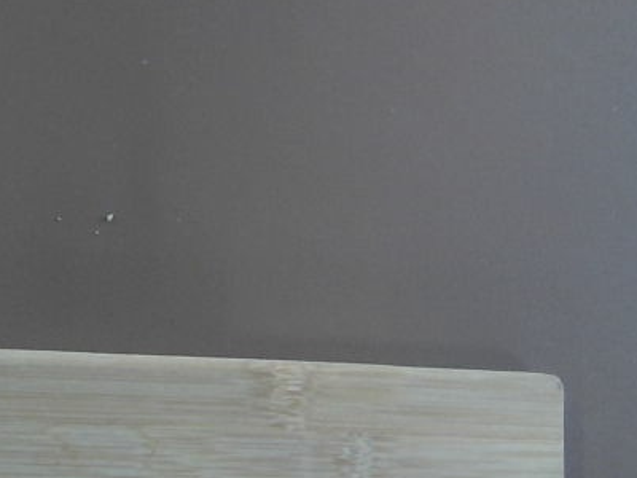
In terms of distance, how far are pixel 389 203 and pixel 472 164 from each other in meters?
0.032

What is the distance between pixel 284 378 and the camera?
0.708ft

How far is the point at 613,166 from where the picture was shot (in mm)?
262

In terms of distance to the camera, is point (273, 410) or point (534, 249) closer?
point (273, 410)

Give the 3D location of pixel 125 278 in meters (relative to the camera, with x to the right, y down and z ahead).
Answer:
(-0.060, 0.012, 0.228)

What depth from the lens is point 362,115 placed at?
24.9cm

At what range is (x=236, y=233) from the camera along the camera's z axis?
0.775ft

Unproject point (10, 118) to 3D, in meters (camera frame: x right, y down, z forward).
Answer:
(-0.097, -0.038, 0.229)

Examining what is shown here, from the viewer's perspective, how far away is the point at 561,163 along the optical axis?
0.849 ft

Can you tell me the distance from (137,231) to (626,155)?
167 mm

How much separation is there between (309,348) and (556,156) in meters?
0.107

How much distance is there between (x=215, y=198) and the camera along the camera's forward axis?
0.776 ft

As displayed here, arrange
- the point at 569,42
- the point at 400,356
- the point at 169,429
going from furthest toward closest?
the point at 569,42 → the point at 400,356 → the point at 169,429

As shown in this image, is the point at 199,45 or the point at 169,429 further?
the point at 199,45

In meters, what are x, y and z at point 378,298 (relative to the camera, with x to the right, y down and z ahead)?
(0.019, 0.019, 0.241)

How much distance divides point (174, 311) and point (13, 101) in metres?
0.084

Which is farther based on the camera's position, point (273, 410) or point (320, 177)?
point (320, 177)

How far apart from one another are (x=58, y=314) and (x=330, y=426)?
9.0 centimetres

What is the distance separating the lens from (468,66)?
258 mm

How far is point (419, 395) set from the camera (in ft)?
0.729

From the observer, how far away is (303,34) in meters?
0.249

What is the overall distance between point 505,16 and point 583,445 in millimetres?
146

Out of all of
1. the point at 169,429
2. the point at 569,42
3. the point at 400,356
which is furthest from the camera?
the point at 569,42
